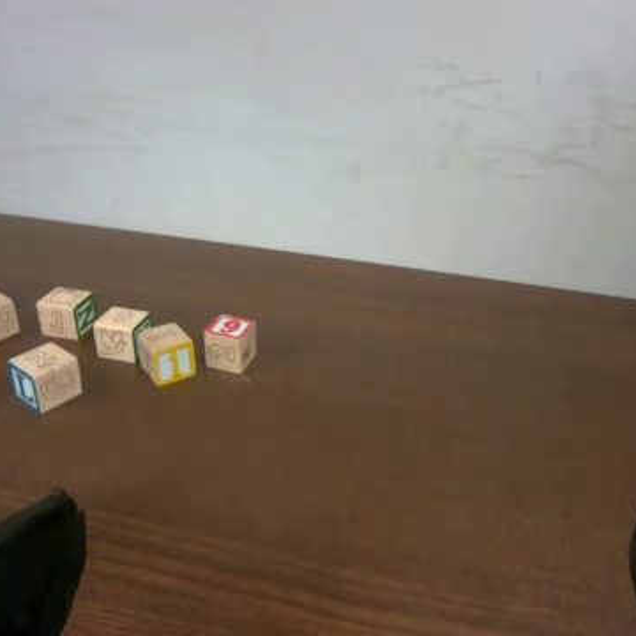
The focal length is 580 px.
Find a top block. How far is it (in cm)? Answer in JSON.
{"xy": [68, 310], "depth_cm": 43.7}
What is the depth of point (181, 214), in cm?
64.0
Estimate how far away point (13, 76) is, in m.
0.593
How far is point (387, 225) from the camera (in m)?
0.613
